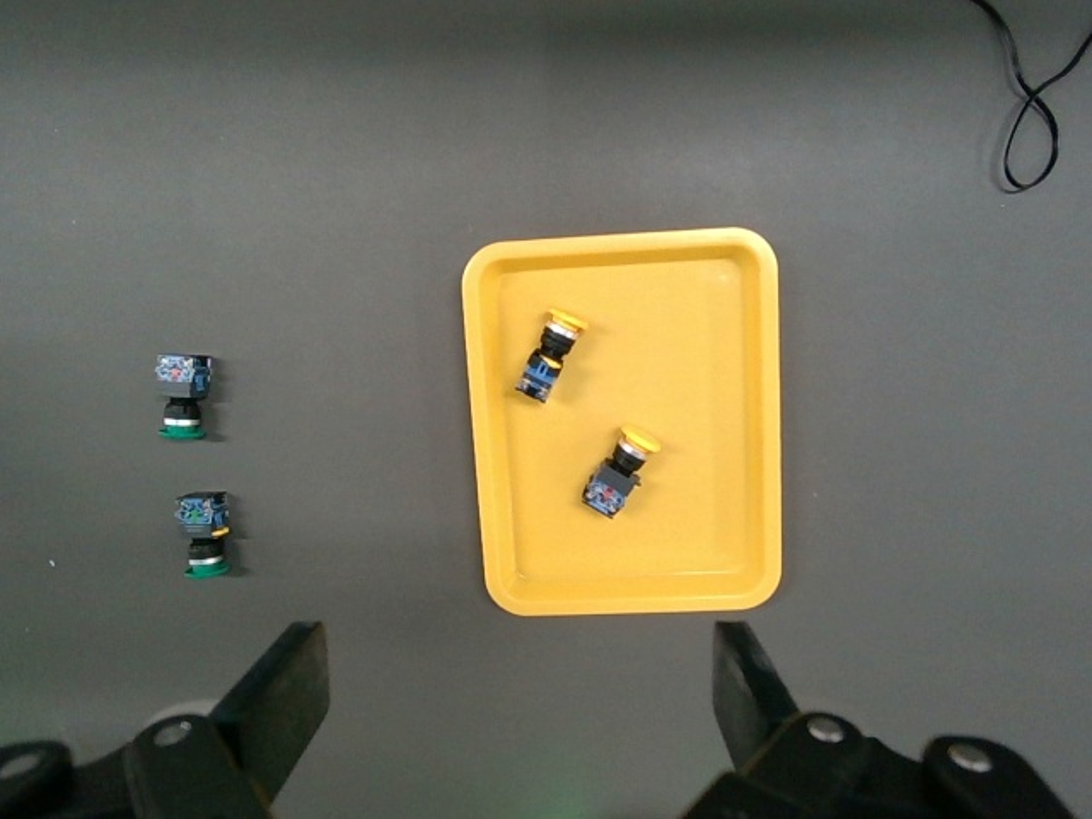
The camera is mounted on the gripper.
Input: Width of the yellow tray please. No need to be exact.
Output: roughly 26 cm
Input: Estimate how far from the lens the yellow tray is. No need to be exact.
Output: roughly 59 cm
